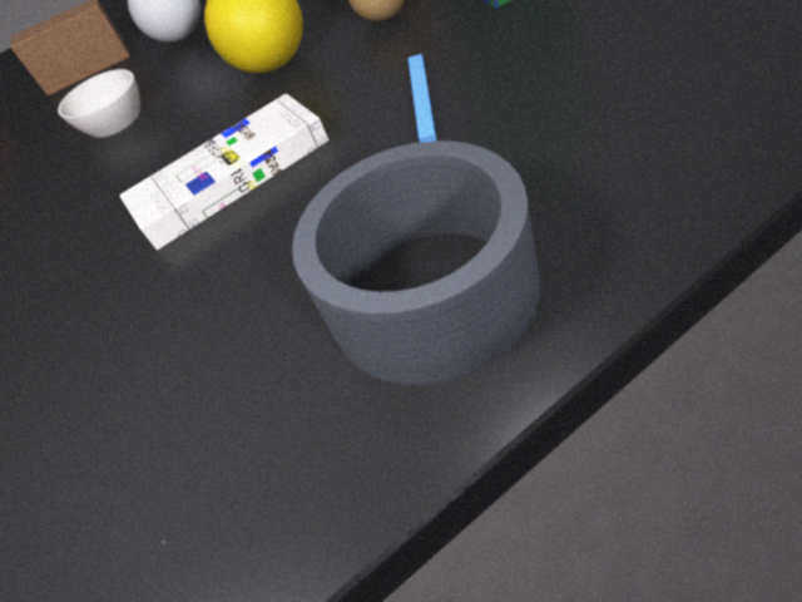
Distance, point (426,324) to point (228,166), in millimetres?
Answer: roughly 196 millimeters
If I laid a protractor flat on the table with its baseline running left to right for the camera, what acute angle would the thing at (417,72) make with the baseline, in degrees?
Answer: roughly 86 deg
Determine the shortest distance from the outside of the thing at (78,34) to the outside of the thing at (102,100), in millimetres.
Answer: roughly 70 millimeters
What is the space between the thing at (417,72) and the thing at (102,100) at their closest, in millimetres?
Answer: roughly 204 millimeters
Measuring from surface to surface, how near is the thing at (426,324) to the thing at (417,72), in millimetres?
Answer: roughly 63 millimeters
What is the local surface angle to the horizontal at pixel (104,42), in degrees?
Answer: roughly 90 deg
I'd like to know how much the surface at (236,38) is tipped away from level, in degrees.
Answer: roughly 78 deg
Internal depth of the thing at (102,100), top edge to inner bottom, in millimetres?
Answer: roughly 20 millimeters
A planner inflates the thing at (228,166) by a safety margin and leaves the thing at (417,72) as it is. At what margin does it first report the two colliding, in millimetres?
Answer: roughly 56 millimeters
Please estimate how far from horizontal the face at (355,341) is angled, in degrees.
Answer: roughly 90 deg
